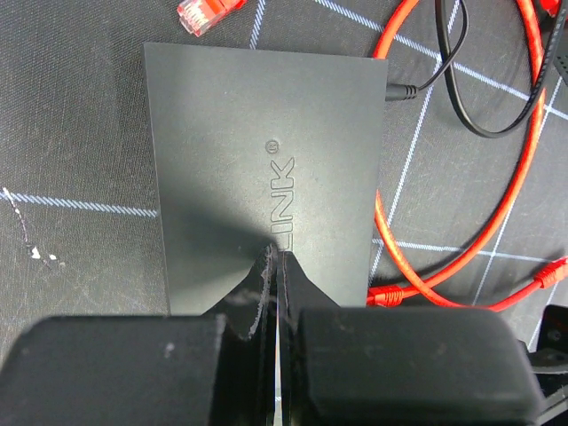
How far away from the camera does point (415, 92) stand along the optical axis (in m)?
0.188

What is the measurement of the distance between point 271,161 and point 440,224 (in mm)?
140

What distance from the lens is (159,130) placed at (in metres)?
0.126

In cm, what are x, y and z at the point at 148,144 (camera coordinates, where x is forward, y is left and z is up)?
(14.4, 5.6, 2.9)

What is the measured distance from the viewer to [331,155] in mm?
151

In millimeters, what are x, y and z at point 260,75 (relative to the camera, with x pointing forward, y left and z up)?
(131, 9, 53)

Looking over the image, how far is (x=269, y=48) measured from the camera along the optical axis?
0.152m

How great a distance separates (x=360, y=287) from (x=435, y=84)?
0.393 ft

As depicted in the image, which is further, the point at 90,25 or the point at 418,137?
the point at 418,137

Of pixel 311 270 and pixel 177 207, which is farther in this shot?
pixel 311 270

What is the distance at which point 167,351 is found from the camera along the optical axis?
32mm

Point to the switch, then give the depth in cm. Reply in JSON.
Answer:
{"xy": [266, 169], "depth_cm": 14.1}

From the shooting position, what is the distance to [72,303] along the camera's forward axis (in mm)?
150

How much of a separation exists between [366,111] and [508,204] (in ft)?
0.517

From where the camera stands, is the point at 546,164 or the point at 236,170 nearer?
the point at 236,170

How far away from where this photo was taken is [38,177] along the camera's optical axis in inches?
5.18

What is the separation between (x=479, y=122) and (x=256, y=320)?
20.6cm

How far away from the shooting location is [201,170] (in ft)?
0.437
